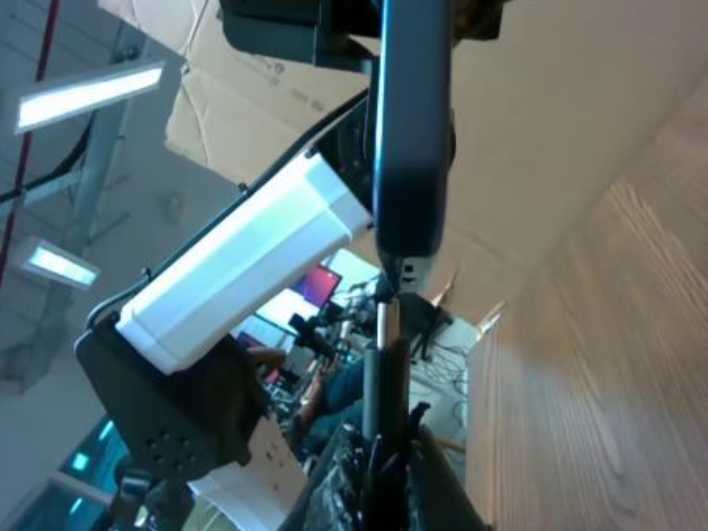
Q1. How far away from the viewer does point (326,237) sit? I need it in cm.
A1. About 28.8 centimeters.

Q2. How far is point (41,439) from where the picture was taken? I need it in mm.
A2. Looks like 5013 millimeters.

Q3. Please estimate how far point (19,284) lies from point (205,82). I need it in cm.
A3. They're about 449.4 centimeters apart.

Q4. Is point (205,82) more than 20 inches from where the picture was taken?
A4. yes

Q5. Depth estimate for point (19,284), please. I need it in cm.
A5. The depth is 451.4 centimeters.

